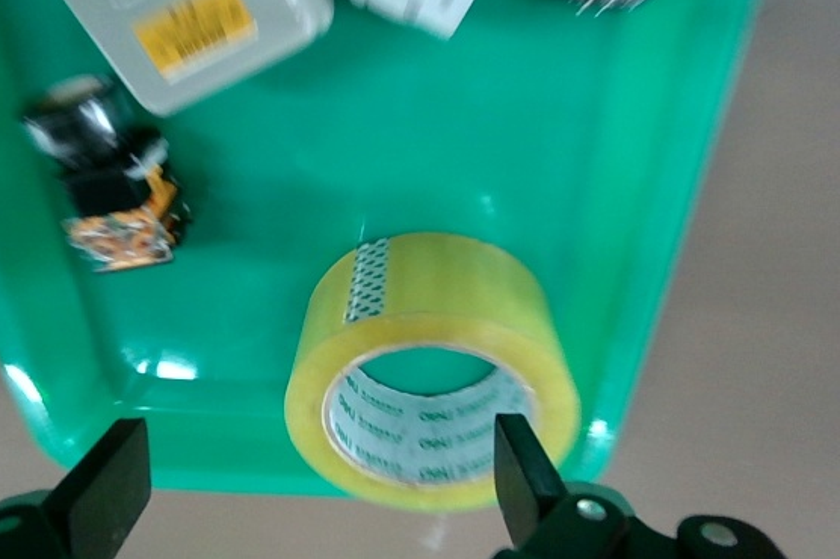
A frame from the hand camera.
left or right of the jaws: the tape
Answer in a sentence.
The tape is positioned to the gripper's right.

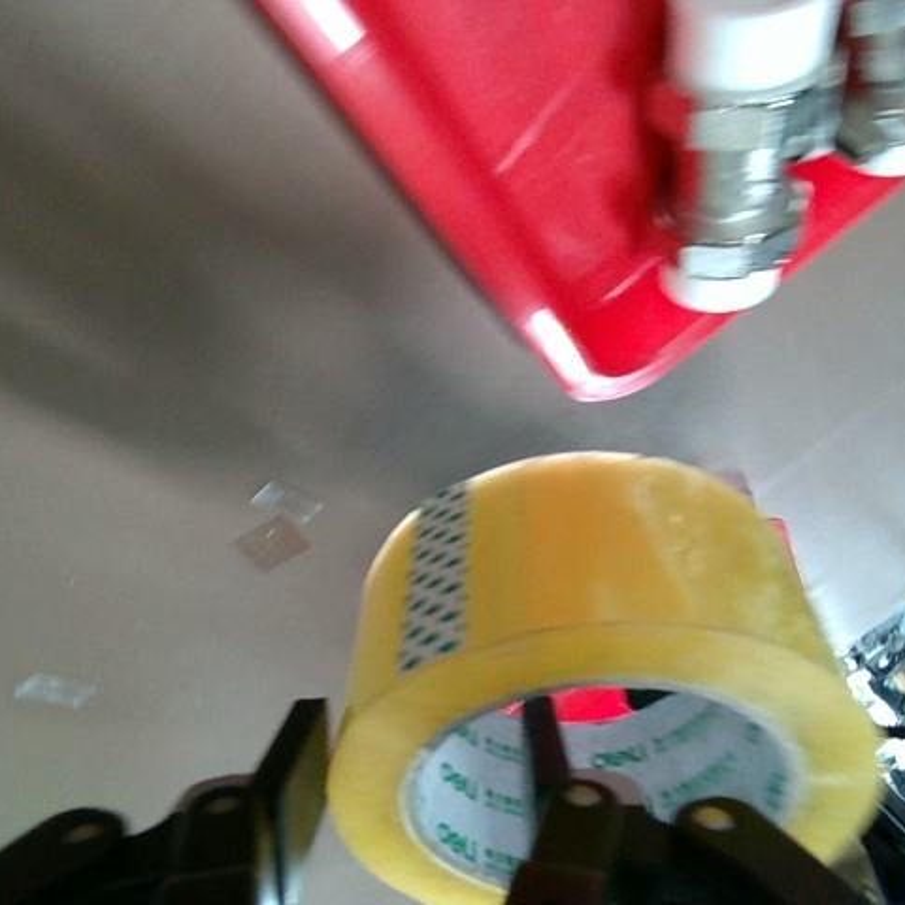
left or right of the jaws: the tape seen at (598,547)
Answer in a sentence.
The tape seen at (598,547) is positioned to the gripper's right.

